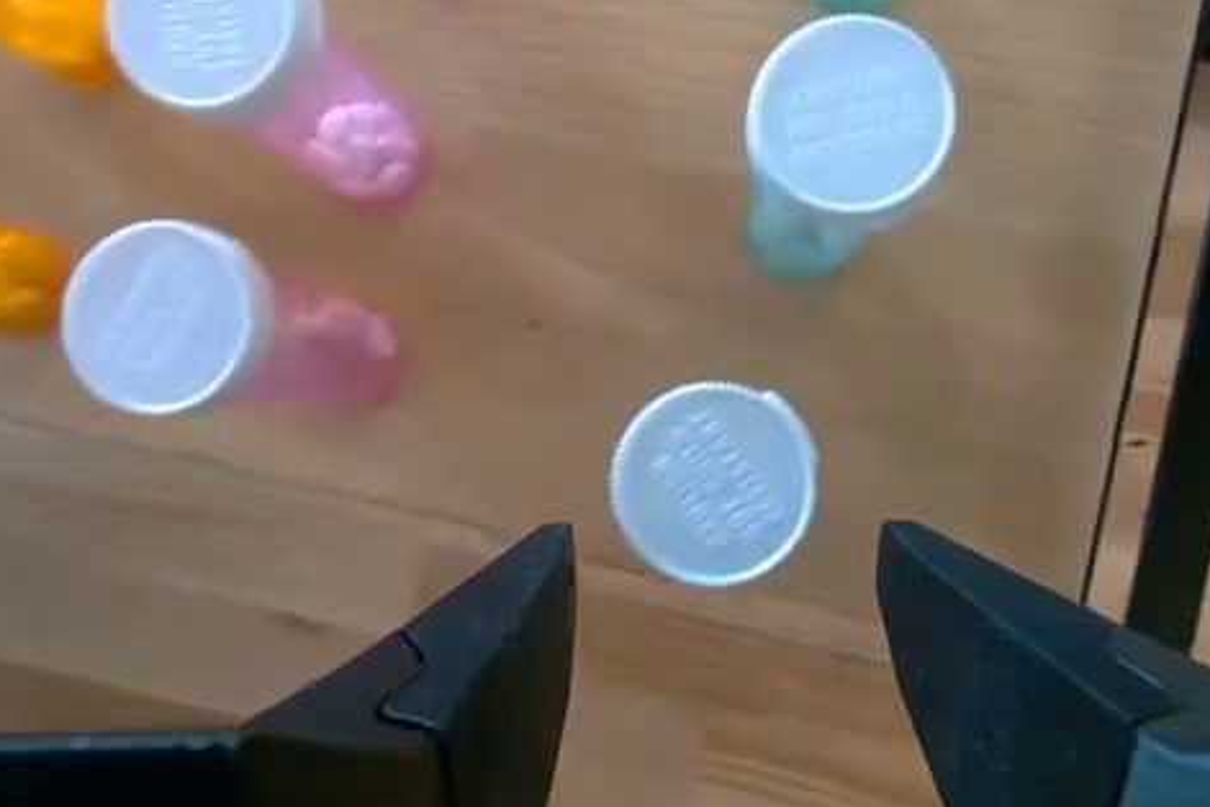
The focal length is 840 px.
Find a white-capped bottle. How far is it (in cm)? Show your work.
Position in the image: (715, 479)
Edge pixels: (712, 381), (712, 587)
Apparent size = 587 - 381 = 206 px
Real size: about 2.4 cm
Distance = focal length * real size / apparent size = 840 * 2.4 / 206 = 9.8 cm
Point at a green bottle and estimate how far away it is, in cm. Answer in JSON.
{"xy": [849, 129], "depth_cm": 10.5}
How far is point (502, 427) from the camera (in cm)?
17.2
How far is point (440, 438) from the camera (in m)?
0.172
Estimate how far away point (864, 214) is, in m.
0.105
